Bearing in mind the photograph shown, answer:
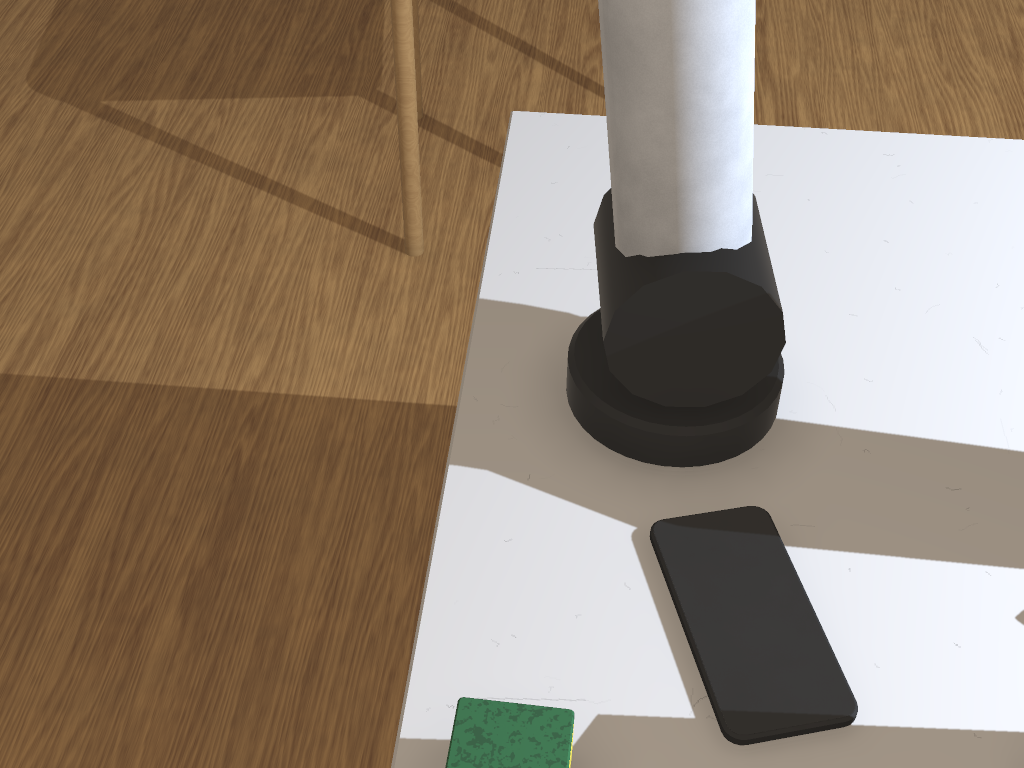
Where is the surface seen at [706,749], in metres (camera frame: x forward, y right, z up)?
(0.692, 0.099, -0.186)

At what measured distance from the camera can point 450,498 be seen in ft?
2.68

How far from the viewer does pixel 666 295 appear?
0.76m

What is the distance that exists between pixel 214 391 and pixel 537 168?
860 mm

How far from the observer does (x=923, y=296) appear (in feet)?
3.16

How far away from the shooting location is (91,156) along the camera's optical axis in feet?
7.28

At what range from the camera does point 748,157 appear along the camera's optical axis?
73.9 centimetres

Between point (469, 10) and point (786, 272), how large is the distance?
5.756 ft

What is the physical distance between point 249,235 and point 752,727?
1520mm

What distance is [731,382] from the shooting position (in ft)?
2.63

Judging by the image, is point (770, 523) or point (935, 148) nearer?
point (770, 523)

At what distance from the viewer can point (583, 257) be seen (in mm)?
994

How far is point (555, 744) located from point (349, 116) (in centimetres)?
180.4

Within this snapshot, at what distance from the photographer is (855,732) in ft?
2.30

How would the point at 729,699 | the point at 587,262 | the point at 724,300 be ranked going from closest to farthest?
the point at 729,699, the point at 724,300, the point at 587,262

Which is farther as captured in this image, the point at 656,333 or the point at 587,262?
the point at 587,262

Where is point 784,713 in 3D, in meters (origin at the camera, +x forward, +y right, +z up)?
(0.699, 0.140, -0.170)
